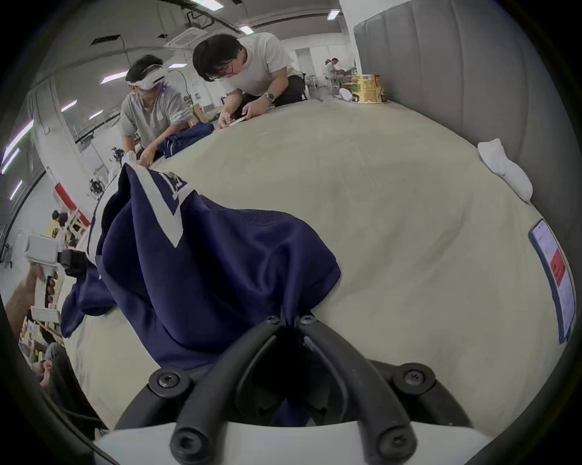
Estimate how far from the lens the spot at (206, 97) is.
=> 6345 millimeters
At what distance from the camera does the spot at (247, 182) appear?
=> 225 millimeters
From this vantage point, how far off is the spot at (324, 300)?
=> 101 millimeters
